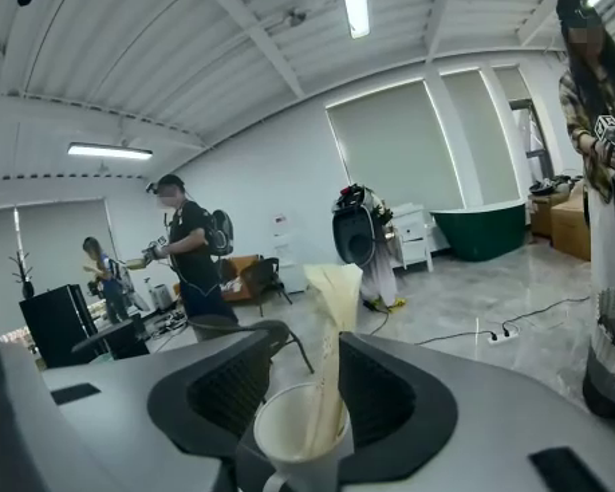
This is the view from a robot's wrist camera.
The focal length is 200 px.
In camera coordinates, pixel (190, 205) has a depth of 1.38m.
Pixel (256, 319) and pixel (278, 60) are 2.93m apart.
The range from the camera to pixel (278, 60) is 1.65m.
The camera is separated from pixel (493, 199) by 2.22m.
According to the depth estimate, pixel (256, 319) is 2.30m from the camera.
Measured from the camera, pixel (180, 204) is 1.40m away.
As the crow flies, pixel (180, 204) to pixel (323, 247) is 2.05m.
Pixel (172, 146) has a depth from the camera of 2.94m.
